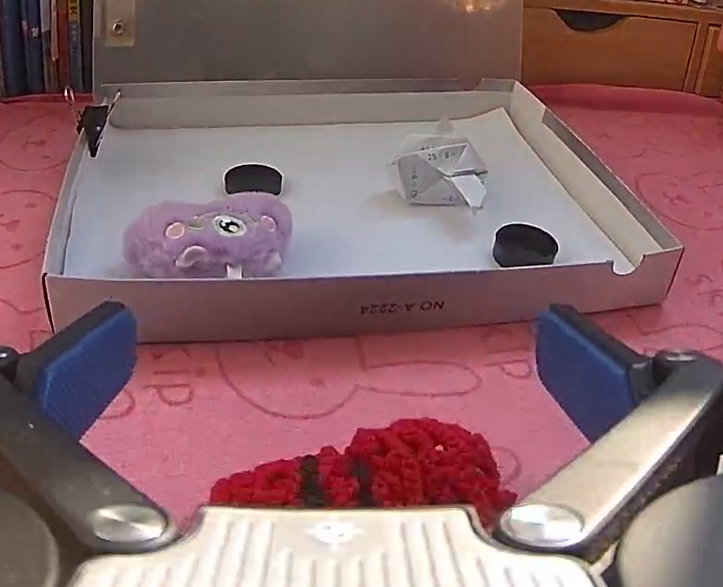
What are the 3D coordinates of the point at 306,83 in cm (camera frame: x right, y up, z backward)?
(-3.7, 14.1, -46.1)

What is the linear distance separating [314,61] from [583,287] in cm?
26.9

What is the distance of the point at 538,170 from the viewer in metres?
0.45

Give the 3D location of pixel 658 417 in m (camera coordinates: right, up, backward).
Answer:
(0.038, -0.017, -0.085)

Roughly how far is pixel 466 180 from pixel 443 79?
141mm

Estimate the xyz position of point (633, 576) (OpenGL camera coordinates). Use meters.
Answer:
(0.024, -0.026, -0.057)

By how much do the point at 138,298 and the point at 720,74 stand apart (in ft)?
1.86

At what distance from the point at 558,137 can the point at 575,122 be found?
110 mm

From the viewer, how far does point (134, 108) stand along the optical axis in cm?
44.1

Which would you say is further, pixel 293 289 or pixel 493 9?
pixel 493 9

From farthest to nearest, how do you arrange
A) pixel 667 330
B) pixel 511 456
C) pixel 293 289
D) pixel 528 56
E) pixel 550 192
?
pixel 528 56 → pixel 550 192 → pixel 667 330 → pixel 293 289 → pixel 511 456

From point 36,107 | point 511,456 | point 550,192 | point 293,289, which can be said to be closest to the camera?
point 511,456

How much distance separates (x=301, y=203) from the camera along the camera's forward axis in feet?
1.29

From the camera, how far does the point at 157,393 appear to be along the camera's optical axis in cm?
27.0

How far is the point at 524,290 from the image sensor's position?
1.023ft

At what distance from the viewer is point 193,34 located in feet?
1.50

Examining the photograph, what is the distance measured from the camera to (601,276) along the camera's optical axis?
12.51 inches

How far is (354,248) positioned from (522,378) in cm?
11.7

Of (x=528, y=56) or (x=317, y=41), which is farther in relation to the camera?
(x=528, y=56)

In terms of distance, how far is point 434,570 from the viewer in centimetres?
6.2

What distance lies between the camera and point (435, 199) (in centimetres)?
39.6

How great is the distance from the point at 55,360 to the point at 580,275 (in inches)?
10.10

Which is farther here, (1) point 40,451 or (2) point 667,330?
(2) point 667,330
